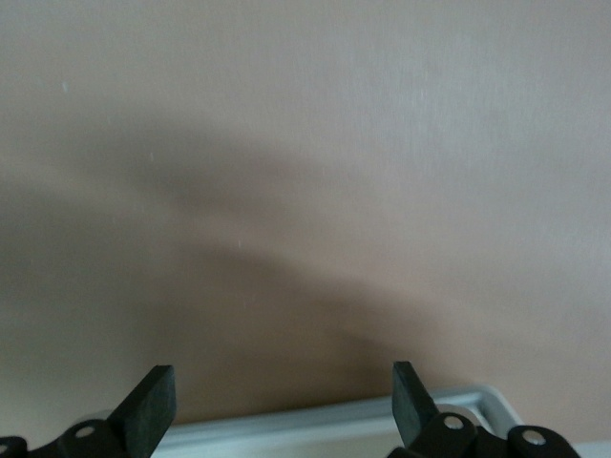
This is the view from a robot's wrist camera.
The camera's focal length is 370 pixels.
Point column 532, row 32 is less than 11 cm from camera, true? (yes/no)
no

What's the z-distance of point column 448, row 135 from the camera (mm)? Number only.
224

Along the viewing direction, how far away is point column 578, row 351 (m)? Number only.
0.264

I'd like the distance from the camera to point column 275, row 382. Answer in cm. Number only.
27.8

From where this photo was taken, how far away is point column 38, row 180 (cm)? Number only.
23.8

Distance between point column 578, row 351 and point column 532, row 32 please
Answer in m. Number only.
0.218

